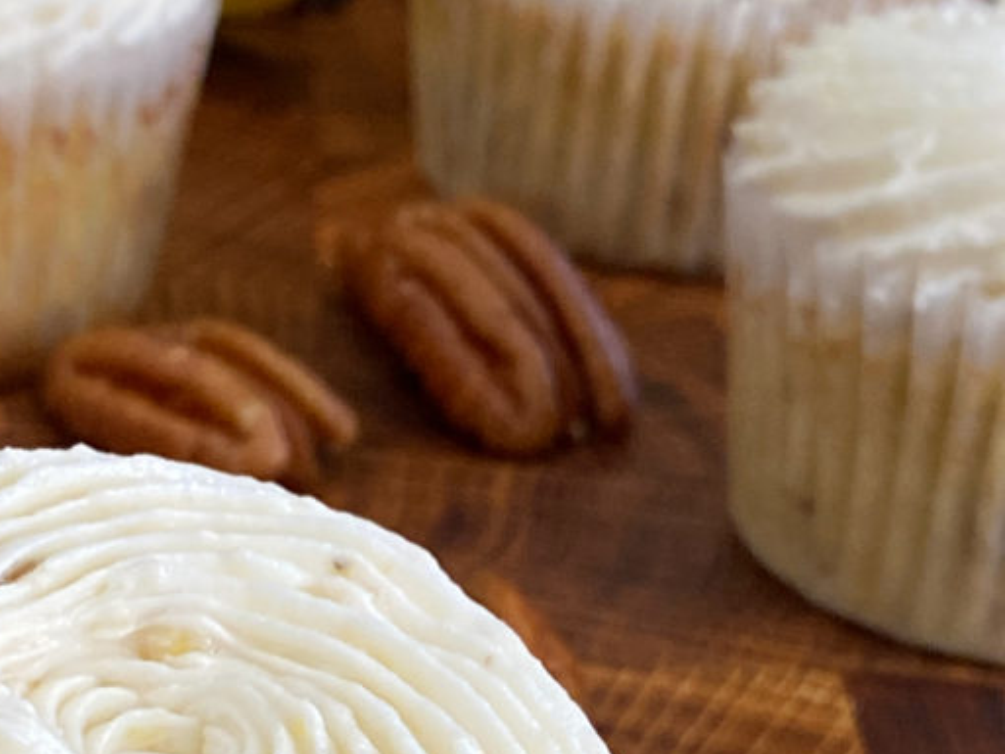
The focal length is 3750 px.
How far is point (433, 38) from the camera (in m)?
0.418
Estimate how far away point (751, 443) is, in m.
0.375
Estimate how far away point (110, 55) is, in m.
0.366
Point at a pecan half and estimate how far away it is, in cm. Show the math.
Pixel: (198, 398)
Opposite edges: (46, 369), (355, 429)
Size in the image = √((355 − 46)² + (429 − 369)²) = 315 px
Physical size ≈ 3.1 cm
Distance = focal length × physical size / size in the image = 3750 × 3.1 / 315 = 36.9 cm
